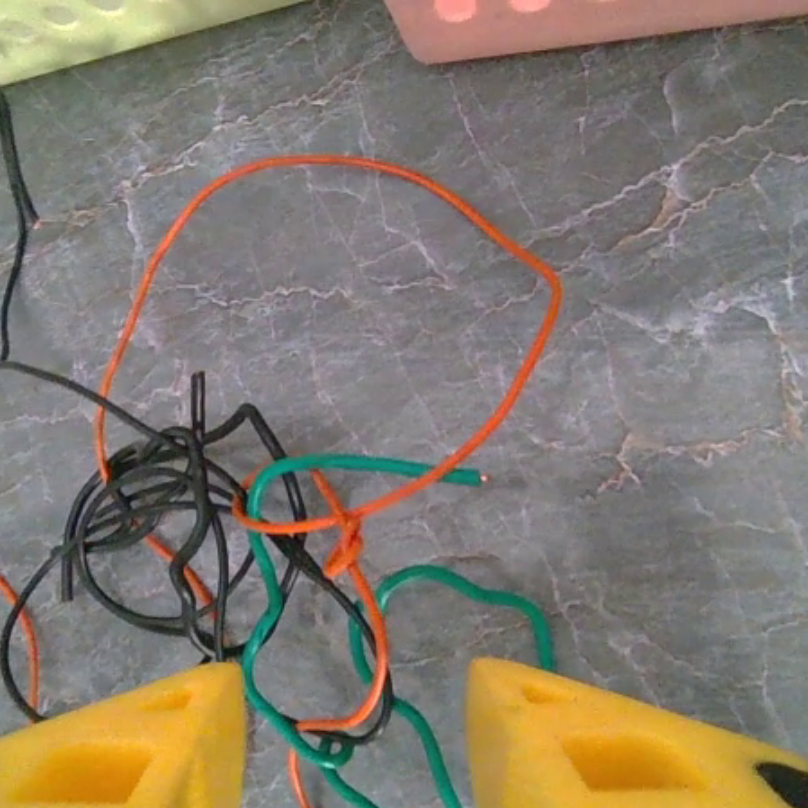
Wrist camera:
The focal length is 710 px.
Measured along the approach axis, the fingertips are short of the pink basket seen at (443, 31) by 10.3 cm.
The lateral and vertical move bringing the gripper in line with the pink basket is 2.0 cm to the right and 8.3 cm up.
